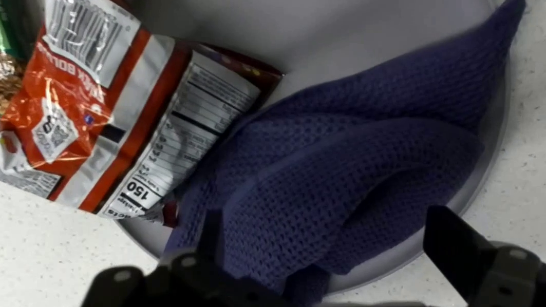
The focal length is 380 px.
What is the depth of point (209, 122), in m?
0.20
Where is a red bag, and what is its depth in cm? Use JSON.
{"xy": [117, 123], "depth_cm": 18.0}
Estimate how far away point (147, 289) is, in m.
0.11
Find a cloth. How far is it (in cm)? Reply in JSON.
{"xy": [312, 195], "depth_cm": 18.2}
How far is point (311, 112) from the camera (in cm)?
20.3
